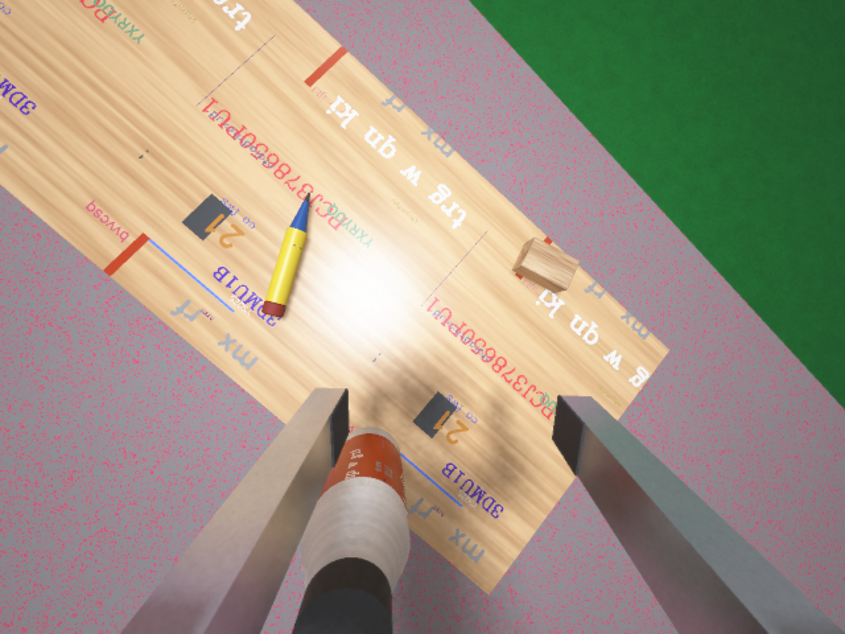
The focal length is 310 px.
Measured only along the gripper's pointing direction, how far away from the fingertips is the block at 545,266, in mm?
130 millimetres
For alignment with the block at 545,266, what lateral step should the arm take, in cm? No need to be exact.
Right: 8 centimetres
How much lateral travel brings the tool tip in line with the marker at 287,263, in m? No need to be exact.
Left: 0.11 metres
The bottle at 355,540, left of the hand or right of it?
Left
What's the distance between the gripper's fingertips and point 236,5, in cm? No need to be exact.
33 centimetres
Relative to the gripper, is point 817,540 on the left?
No
